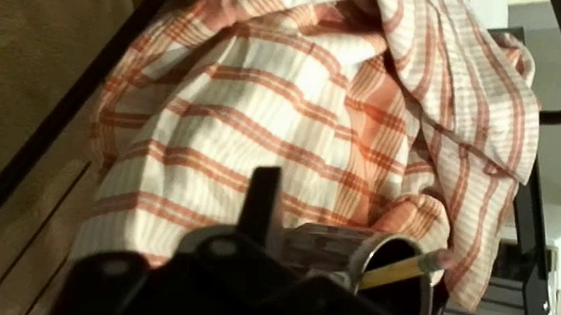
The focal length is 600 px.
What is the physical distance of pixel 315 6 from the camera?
0.366m

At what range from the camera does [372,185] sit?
1.430 ft

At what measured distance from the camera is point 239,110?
0.320m

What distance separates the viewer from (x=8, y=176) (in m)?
0.427

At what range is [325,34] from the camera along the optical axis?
14.08 inches

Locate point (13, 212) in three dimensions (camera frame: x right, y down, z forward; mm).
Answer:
(-238, 49, 564)

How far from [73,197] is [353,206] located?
1.025 feet

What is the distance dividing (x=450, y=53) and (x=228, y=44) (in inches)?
6.94

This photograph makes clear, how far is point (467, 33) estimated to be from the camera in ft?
1.505

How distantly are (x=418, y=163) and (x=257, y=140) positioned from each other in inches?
7.42

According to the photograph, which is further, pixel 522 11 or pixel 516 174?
pixel 522 11

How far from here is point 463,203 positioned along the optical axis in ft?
1.530

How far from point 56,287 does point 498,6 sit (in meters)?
0.997

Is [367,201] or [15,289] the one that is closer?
[367,201]

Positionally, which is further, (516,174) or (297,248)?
(516,174)

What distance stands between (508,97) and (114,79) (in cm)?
27.1

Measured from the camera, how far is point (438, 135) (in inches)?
18.58

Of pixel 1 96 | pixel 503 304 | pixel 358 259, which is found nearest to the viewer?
pixel 358 259

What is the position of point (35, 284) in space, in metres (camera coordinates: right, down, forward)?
(-0.225, 0.116, 0.584)

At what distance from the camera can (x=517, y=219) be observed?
0.763 m

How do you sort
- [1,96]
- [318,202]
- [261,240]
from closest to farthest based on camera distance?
[261,240] → [318,202] → [1,96]

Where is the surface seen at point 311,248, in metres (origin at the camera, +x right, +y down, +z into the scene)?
(0.017, 0.049, 0.325)

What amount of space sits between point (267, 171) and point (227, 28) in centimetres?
21.4
